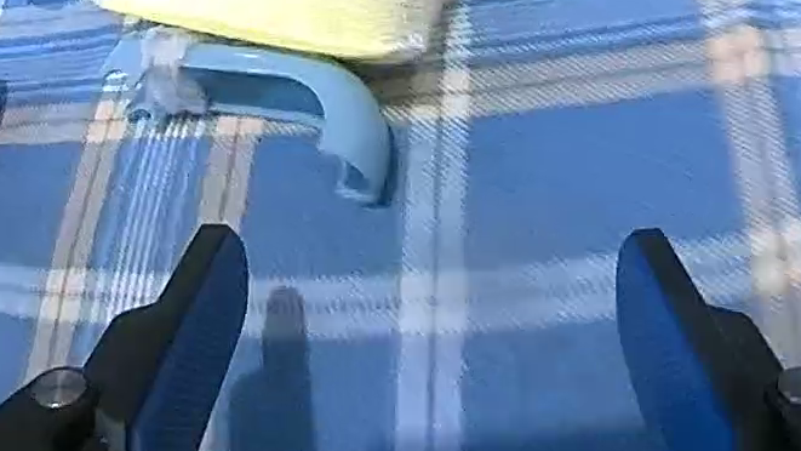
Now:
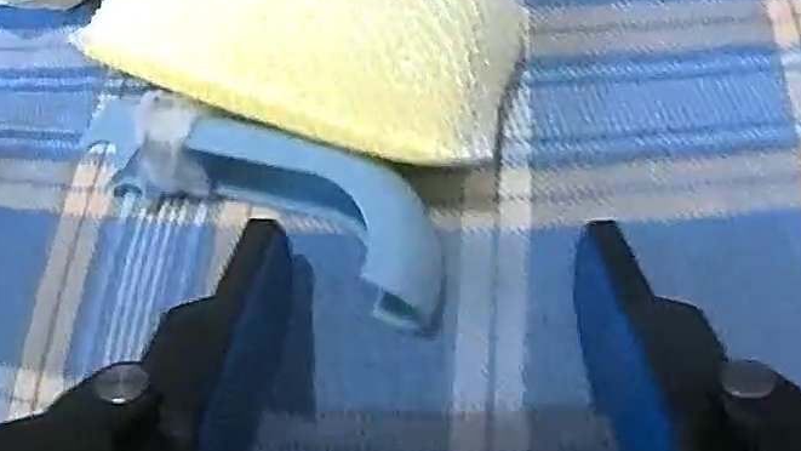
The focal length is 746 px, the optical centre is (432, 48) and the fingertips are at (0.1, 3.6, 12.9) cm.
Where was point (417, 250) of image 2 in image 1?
[371, 138]
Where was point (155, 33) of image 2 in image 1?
out of view
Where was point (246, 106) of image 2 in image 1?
[231, 30]
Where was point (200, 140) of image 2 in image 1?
[195, 60]
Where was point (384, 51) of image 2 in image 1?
out of view
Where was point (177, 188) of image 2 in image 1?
[179, 107]
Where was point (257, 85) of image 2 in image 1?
[239, 15]
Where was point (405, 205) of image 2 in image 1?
[361, 102]
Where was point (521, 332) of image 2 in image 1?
[460, 199]
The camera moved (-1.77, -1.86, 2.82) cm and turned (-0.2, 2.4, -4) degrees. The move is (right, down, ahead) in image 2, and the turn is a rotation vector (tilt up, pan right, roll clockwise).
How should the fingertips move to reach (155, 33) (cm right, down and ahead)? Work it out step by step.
Match in image 1: out of view, so can't triangulate
Depth ~ 14.1 cm
Right of the camera ~ -5.5 cm
Down from the camera ~ -0.3 cm
From the fingertips = (right, down, depth) - fingertips = (-5.5, -0.3, 14.1) - (0.1, 3.6, 12.9) = (-5.6, -3.9, 1.2) cm
Is that point where the fingertips would close? no
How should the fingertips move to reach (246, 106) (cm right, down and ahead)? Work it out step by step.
Match in image 1: (231, 30)
Lens distortion: small
With the camera's turn undone = (231, 30) rotated by (0.2, -2.4, 4) degrees = (199, 12)
Shift in y = 12 - 106 = -94 px
Pixels from centre = 12 - 48 = -36 px
Depth = (focal length * move down - pixels from centre * move ahead) / shift = (746 * (-1.86) - (-36) * 2.82) / (-94) = (-1387.56 - (-101.52)) / (-94) = -1286.04 / (-94) = 13.7 cm
Right of the camera = (x - centre x) * depth / focal length = (246 - 432) * 13.7 / 746 = -3.4 cm
Down from the camera = (y - centre y) * depth / focal length = (106 - 48) * 13.7 / 746 = 1.1 cm
From the fingertips = (right, down, depth) - fingertips = (-3.4, 1.1, 13.7) - (0.1, 3.6, 12.9) = (-3.5, -2.5, 0.8) cm
Is that point where the fingertips would close? no
